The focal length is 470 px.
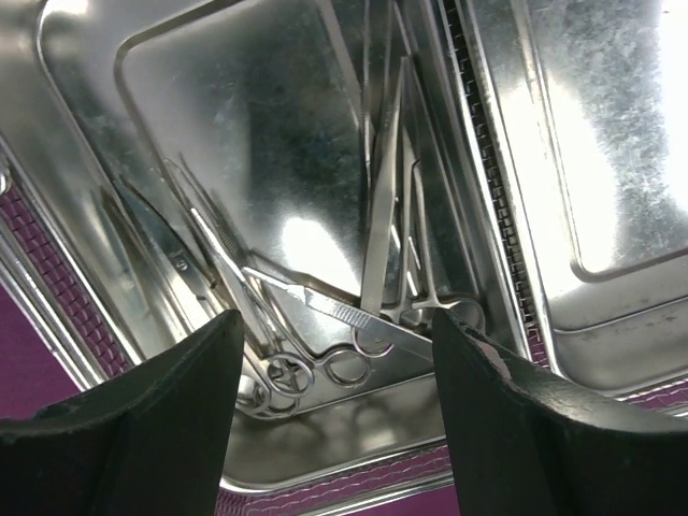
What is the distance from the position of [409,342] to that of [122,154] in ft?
0.526

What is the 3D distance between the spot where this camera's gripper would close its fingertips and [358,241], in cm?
7.8

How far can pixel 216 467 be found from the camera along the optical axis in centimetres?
11.4

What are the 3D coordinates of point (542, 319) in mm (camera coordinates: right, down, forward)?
(80, 25, 187)

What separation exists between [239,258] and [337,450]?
109 mm

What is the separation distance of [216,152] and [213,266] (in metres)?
0.055

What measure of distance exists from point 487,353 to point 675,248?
0.181 meters

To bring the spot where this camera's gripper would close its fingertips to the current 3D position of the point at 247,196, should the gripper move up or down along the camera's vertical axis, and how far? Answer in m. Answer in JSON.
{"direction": "up", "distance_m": 0.047}

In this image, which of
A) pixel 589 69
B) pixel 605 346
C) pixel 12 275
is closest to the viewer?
pixel 12 275

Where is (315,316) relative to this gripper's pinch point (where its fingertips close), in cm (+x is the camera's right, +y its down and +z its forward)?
(-1.2, 1.1, 8.6)

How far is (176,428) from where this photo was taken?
87 mm

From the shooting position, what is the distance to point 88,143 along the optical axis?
0.661 ft

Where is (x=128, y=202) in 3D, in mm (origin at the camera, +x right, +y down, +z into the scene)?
(-99, -25, 212)

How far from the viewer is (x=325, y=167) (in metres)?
0.208

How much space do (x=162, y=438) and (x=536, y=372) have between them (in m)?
0.071

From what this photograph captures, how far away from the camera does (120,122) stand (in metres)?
0.199

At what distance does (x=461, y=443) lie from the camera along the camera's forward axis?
109mm

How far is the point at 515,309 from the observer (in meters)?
0.187

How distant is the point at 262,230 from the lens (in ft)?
0.720

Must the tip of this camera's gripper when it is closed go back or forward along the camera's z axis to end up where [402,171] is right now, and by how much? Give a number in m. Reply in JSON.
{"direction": "forward", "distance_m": 0.055}

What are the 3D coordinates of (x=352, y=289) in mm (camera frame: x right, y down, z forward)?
(4, 16, 231)

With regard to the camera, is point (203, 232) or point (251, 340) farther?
point (251, 340)

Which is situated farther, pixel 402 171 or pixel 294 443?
pixel 294 443

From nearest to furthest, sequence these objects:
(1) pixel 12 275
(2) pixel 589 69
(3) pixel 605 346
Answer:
(1) pixel 12 275
(2) pixel 589 69
(3) pixel 605 346

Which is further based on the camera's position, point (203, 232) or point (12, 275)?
point (203, 232)

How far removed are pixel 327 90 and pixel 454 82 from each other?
6.2cm

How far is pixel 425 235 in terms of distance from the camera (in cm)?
21.8
